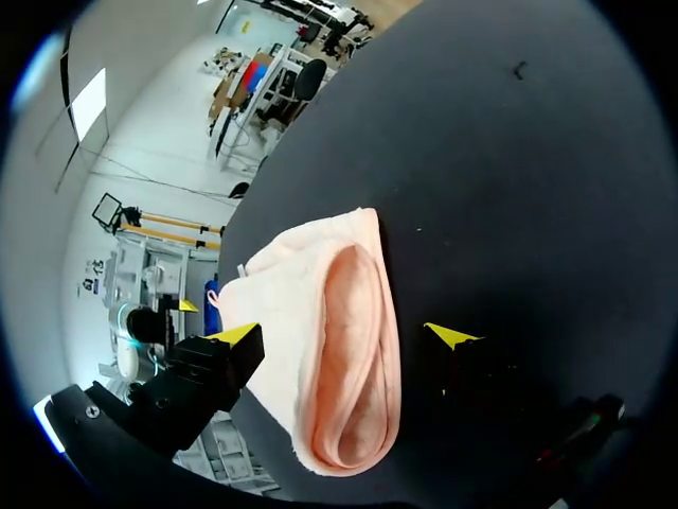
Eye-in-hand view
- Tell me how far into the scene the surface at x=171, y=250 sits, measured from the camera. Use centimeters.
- 180.7 cm.
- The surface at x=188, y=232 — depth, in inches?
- 78.4 in.
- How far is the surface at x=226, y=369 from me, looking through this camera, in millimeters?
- 65 mm.
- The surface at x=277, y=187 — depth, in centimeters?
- 34.3 cm.
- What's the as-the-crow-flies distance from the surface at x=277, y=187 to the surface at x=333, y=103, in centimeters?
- 16.3 cm.
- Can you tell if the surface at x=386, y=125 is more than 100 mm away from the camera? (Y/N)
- Y.
